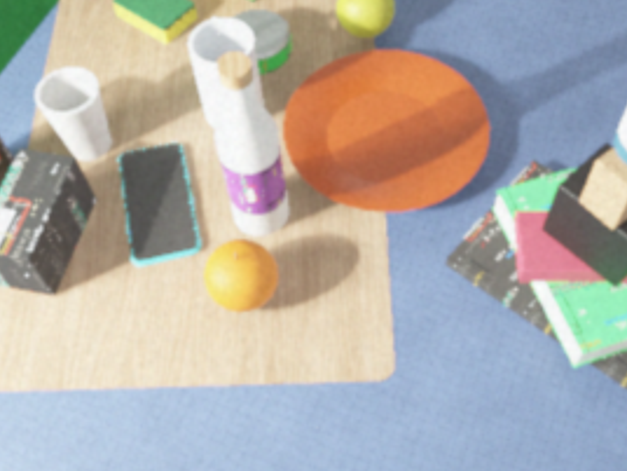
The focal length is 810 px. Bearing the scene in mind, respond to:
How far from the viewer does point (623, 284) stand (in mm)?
771

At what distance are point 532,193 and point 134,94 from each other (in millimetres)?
488

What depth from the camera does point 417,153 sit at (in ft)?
3.01

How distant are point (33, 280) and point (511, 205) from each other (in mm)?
491

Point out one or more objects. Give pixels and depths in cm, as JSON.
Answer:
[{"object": "plate", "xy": [387, 130], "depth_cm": 93.7}, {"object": "bottle", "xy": [249, 151], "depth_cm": 75.2}, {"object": "sponge", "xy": [155, 8], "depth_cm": 102.7}]

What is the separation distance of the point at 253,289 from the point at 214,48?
30.5 cm

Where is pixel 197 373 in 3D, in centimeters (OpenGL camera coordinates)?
(-11.3, -13.5, -79.5)

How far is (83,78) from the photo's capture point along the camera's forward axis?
89.6cm

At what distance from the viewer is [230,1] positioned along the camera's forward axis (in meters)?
1.07

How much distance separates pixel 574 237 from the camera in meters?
0.75

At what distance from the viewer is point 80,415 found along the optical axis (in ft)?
2.56

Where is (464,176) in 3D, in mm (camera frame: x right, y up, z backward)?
(165, 64, -878)

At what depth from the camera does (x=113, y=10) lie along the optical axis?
3.501ft

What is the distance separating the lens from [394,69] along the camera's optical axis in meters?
0.97
